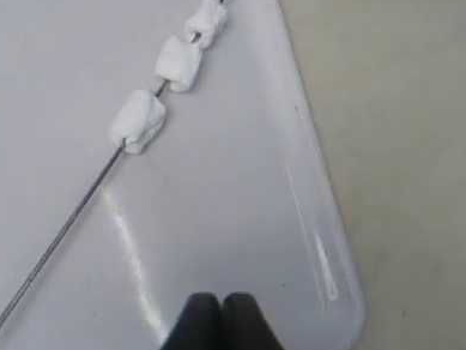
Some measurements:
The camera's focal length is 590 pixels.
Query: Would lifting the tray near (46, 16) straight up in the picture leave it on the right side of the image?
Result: no
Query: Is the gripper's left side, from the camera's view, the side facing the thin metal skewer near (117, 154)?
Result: yes
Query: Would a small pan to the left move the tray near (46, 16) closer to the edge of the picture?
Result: no
